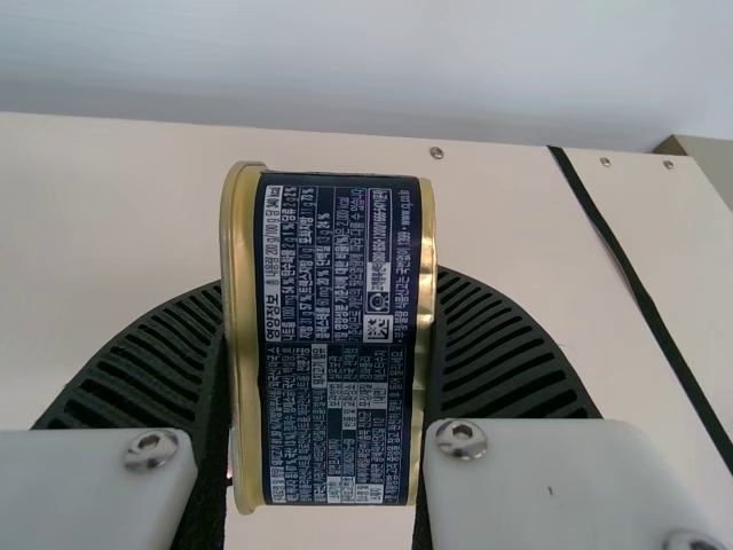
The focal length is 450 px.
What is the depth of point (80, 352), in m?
0.23
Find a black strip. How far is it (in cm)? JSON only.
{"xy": [695, 395], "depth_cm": 40.3}
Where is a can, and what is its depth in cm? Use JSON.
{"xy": [329, 264], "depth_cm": 10.0}
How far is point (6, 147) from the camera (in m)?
0.27
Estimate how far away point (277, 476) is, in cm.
11.0
